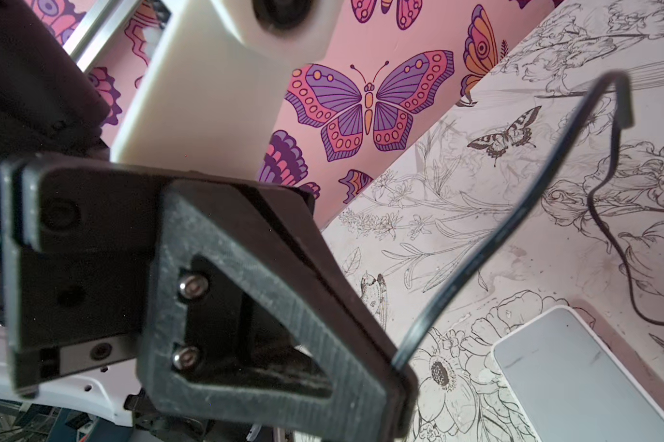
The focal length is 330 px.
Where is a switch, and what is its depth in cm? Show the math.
Position in the image: (586, 402)
Edges: (536, 435), (632, 375)
Apparent size = √((632 − 536)² + (435 − 375)²) = 113 px
Physical size ≈ 7.0 cm
Depth = focal length × physical size ÷ apparent size = 330 × 7.0 ÷ 113 = 20.4 cm
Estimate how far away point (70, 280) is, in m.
0.085
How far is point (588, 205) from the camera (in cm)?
29.7
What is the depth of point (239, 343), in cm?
10.6
